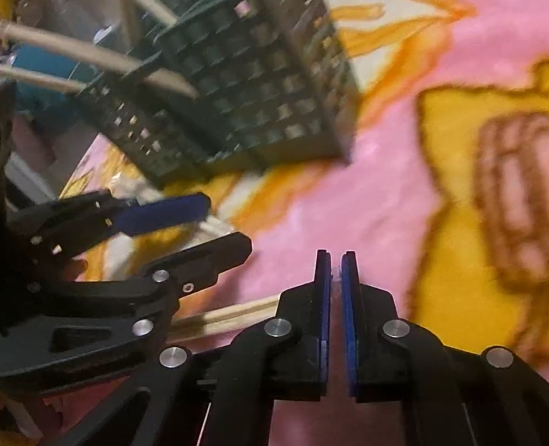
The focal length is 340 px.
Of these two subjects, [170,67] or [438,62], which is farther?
[438,62]

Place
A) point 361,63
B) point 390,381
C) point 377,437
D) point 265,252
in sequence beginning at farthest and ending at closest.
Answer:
point 361,63 → point 265,252 → point 377,437 → point 390,381

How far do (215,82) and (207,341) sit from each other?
12.8 cm

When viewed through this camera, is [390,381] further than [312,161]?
No

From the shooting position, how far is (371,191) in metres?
0.16

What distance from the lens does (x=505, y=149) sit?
127mm

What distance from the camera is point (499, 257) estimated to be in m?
0.11

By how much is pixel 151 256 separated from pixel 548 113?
0.850 feet

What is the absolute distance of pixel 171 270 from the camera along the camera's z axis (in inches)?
5.44

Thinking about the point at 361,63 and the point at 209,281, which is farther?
the point at 361,63

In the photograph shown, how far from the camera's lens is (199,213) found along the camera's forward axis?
200 mm

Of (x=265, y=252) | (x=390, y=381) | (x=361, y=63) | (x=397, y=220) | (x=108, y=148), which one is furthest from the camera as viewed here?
(x=108, y=148)

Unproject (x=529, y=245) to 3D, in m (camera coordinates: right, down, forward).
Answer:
(0.096, 0.012, 0.101)

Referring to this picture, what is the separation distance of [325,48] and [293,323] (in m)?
0.14

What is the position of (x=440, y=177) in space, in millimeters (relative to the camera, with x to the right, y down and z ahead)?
(76, -20, 140)

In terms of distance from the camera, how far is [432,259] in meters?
0.12

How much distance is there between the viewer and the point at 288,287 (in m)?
0.15

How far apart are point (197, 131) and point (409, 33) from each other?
17.7cm

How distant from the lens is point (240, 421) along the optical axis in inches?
2.25

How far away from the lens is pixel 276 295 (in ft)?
0.48

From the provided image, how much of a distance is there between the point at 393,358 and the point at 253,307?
0.08 metres

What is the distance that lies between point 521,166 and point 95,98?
0.25 metres

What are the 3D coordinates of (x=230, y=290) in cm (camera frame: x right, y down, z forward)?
(-2.3, 3.5, 17.1)
